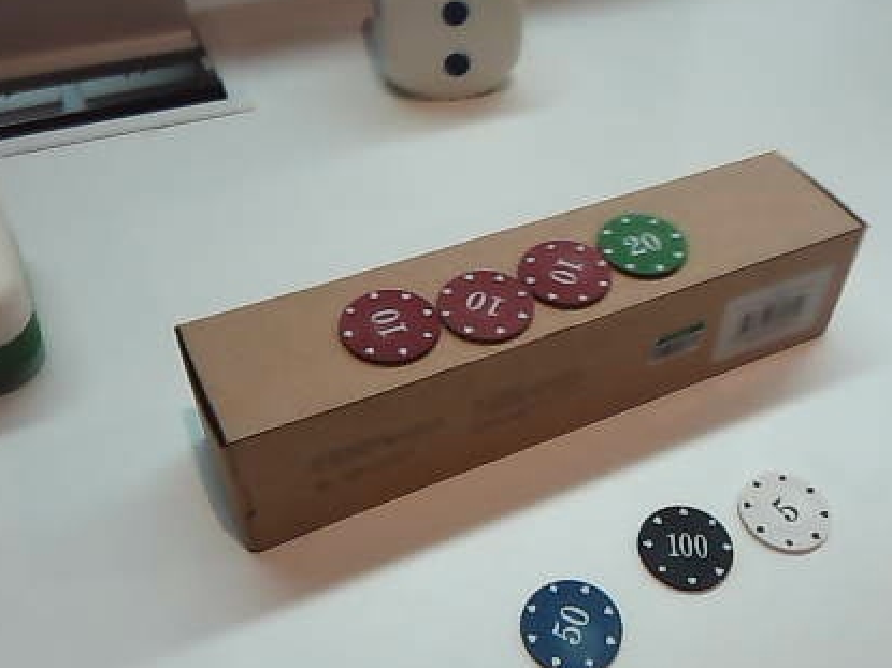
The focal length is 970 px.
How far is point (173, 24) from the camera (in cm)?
62.4
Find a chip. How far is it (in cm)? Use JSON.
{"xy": [570, 619], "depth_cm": 37.6}
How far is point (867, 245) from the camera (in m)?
0.54
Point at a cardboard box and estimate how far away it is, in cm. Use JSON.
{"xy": [321, 434], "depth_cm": 35.6}
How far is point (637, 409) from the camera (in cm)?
44.8
